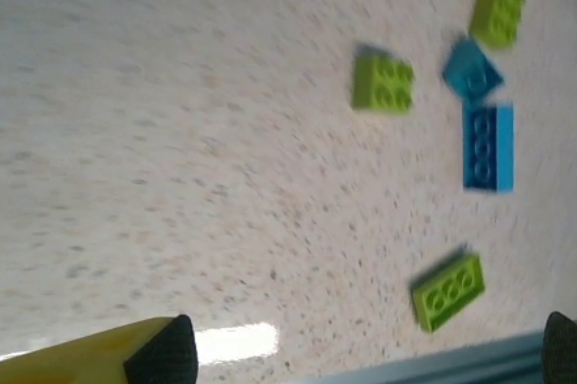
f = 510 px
the loose legos at x=488, y=146 ahead of fingertips along the gripper's axis	26.1 centimetres
the loose legos at x=488, y=146 left/right of gripper	right
